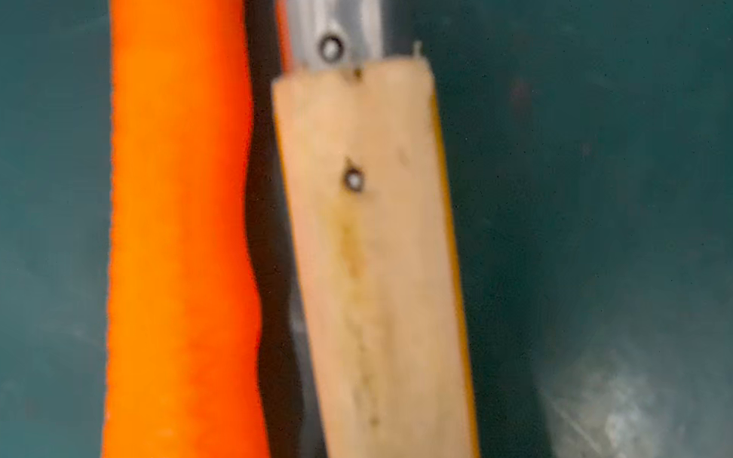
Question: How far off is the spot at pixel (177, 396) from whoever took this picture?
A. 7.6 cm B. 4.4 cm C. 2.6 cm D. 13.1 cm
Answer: A.

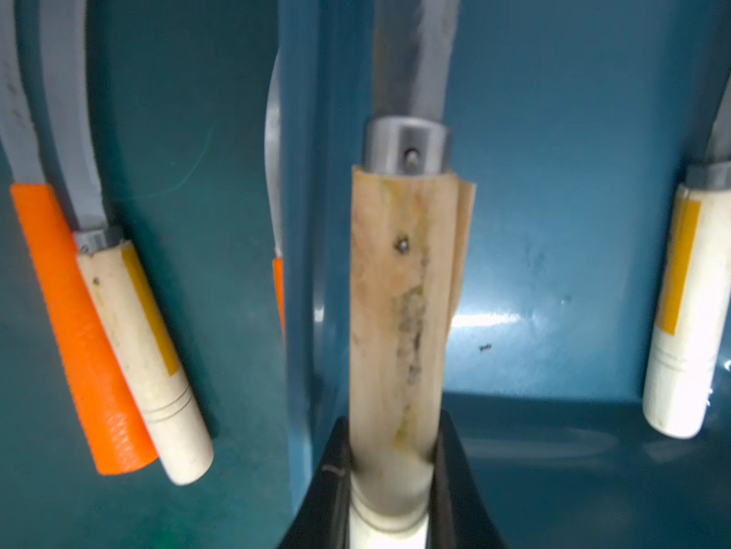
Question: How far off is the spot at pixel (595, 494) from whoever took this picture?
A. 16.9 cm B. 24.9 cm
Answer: A.

